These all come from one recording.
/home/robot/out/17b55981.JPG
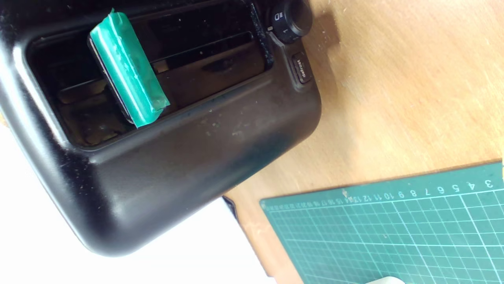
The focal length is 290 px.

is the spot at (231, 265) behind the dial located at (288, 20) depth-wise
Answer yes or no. yes
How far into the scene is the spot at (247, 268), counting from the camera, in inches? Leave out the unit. 25.0
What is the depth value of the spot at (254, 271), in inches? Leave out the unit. 25.1
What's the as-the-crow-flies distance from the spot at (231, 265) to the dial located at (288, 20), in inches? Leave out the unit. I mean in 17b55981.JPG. 20.7
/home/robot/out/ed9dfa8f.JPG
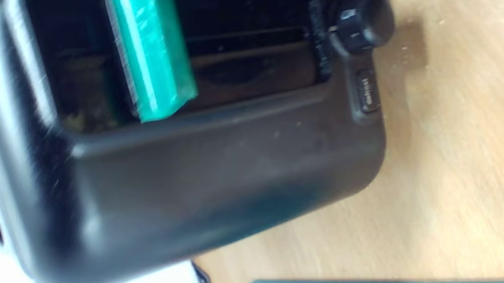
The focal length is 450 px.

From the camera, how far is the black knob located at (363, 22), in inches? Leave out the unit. 11.2
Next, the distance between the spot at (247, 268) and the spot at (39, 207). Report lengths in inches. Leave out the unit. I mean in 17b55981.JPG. 16.8
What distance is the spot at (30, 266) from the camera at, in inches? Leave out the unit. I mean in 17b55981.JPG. 20.3
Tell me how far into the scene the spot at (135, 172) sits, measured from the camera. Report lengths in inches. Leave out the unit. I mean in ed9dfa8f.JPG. 8.5
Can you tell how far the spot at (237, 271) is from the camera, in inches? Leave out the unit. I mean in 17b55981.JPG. 24.7
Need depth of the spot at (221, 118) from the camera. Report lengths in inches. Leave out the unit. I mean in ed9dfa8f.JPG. 9.7
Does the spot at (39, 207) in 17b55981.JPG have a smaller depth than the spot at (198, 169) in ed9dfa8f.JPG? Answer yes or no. no
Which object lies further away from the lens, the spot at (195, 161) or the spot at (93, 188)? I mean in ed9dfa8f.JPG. spot at (195, 161)
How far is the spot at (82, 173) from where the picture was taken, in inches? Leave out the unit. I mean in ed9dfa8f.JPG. 8.0
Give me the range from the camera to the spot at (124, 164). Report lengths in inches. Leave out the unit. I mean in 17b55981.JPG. 7.5
